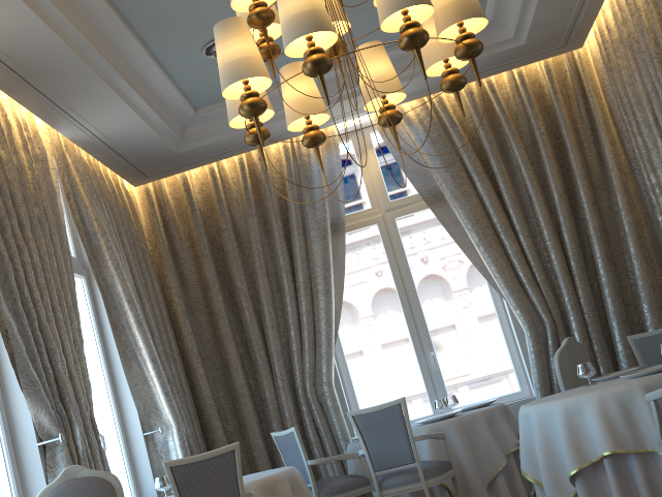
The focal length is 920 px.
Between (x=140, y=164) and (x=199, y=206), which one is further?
(x=199, y=206)

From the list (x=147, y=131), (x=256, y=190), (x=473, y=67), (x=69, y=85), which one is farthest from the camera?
(x=256, y=190)

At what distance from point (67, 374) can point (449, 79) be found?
3.34 m

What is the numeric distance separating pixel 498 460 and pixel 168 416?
116 inches

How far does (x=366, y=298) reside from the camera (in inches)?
648

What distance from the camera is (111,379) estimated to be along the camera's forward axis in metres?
8.45

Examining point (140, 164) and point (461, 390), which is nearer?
point (140, 164)

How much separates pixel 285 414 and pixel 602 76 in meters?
4.77

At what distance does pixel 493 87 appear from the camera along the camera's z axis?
9792 mm

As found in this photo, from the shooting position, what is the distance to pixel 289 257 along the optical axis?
9.89 metres

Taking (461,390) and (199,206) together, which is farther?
(461,390)

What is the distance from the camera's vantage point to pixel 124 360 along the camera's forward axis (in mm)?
8234

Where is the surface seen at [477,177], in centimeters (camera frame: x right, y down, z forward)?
(150, -73, 958)

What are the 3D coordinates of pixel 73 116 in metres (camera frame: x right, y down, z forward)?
(-2.16, -1.11, 7.57)

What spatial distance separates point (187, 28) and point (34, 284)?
2.40 m

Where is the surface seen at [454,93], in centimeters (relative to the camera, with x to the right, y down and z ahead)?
(67, -84, 507)

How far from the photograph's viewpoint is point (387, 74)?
17.5 feet

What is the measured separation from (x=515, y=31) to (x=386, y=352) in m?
8.41

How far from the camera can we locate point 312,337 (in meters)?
9.44

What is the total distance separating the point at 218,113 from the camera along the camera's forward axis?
9.07 m

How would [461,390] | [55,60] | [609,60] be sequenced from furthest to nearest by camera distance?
[461,390]
[609,60]
[55,60]

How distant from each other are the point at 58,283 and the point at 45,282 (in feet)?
0.63

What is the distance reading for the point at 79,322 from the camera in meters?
6.90
